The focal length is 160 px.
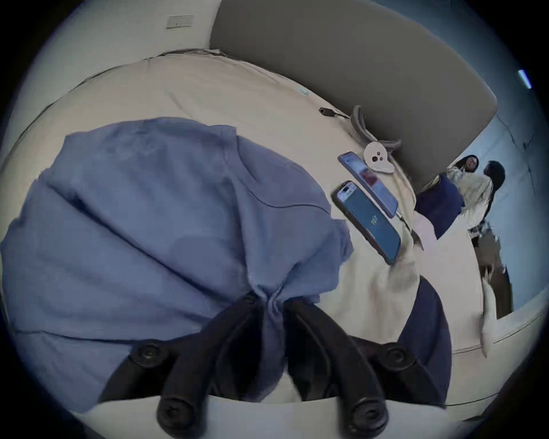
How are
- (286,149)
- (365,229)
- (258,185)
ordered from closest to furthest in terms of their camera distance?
(258,185) < (365,229) < (286,149)

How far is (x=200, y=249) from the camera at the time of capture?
117 mm

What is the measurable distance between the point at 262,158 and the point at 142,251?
0.160 meters

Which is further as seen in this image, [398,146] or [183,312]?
[398,146]

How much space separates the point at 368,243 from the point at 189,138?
0.905 ft

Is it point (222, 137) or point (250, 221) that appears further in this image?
point (222, 137)

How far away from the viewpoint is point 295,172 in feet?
0.623

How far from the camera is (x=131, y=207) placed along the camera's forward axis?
106 millimetres

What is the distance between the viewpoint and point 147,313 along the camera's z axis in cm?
8.2

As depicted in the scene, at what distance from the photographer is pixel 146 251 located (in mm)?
101

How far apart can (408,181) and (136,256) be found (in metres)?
0.628

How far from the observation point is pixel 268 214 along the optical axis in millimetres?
154

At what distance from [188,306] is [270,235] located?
3.54 inches

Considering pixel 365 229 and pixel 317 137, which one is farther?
pixel 317 137

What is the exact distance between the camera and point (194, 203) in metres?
0.135

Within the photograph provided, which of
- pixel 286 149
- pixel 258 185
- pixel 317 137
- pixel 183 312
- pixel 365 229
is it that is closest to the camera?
pixel 183 312

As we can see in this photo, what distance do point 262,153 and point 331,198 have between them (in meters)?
0.114

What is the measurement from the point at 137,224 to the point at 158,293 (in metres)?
0.059

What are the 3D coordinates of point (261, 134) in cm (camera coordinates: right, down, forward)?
(-2.1, -13.7, 23.7)

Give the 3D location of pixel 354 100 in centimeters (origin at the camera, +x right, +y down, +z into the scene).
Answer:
(26.8, -40.3, 40.4)

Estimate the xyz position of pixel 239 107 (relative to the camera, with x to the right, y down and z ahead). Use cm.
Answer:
(-6.8, -22.1, 26.5)

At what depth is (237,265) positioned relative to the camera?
4.80 inches

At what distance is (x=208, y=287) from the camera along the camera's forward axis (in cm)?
10.8
